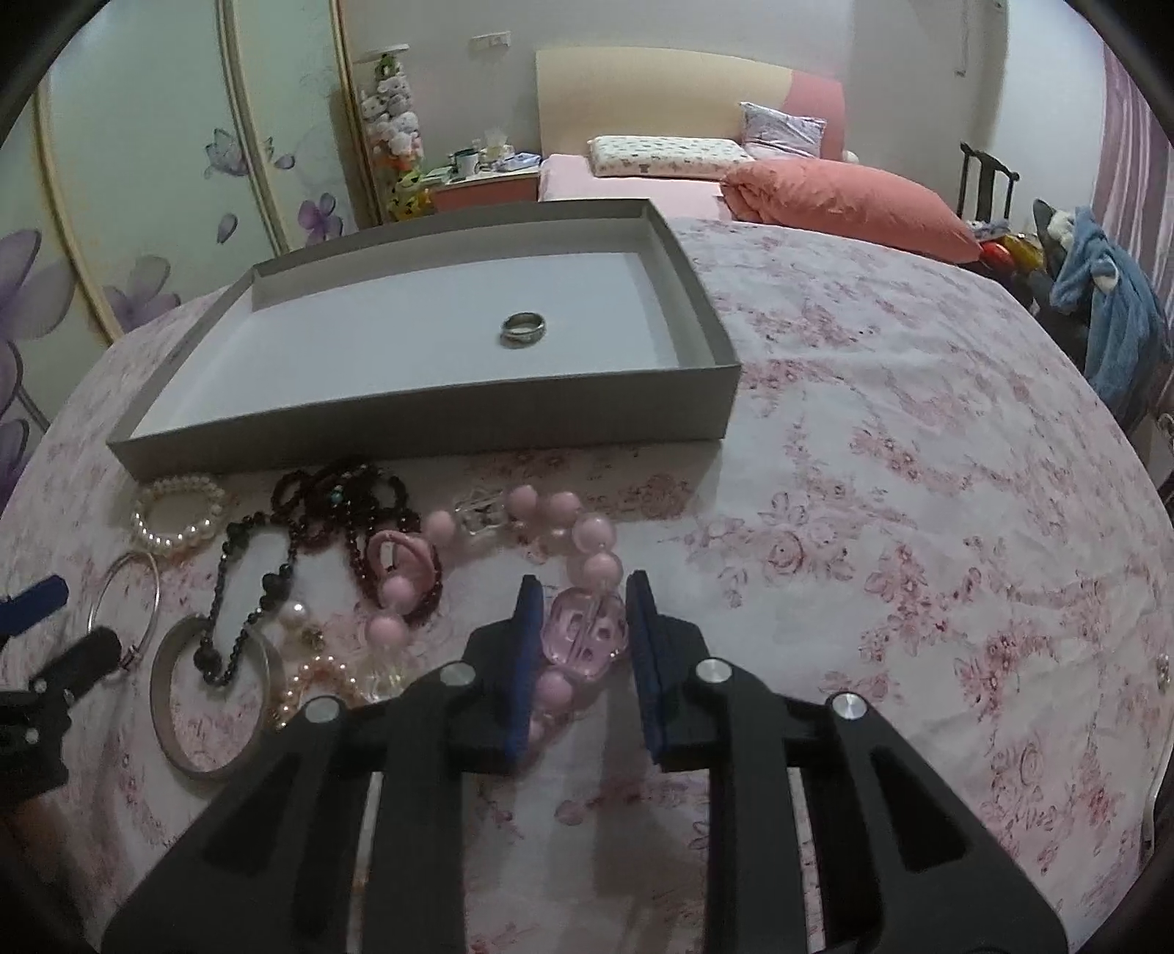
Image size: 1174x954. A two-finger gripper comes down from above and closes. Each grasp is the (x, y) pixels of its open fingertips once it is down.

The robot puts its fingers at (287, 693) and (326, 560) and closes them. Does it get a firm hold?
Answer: Yes

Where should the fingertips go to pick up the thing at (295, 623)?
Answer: [[295, 669], [317, 583]]

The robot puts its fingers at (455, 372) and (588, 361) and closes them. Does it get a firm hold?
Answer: No

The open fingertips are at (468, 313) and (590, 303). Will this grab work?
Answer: No

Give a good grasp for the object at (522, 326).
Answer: [[483, 338], [566, 326]]

